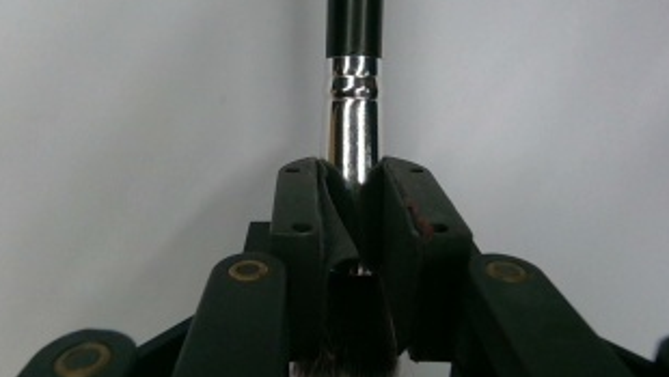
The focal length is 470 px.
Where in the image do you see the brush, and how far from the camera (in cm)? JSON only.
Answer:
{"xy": [355, 46], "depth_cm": 8.3}

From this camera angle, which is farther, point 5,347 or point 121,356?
point 5,347

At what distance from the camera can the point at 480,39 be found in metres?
0.127

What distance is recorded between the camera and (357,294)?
0.282 feet

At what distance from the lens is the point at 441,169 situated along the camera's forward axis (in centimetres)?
12.8

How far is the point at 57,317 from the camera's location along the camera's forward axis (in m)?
0.120

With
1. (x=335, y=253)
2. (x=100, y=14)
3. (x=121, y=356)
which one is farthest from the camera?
(x=100, y=14)

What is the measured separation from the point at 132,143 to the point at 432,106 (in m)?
0.080

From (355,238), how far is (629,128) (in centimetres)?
9.3

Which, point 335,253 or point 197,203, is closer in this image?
point 335,253

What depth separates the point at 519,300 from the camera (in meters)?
0.065

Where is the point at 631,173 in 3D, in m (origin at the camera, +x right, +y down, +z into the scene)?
(0.081, -0.004, 0.134)

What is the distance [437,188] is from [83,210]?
9.1 centimetres

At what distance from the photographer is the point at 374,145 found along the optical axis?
0.087 metres

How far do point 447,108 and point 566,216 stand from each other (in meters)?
0.044

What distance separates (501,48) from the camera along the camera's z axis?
5.02 inches

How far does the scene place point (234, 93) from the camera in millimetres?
121

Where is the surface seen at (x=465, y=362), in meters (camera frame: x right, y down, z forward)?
(0.019, 0.026, 0.071)
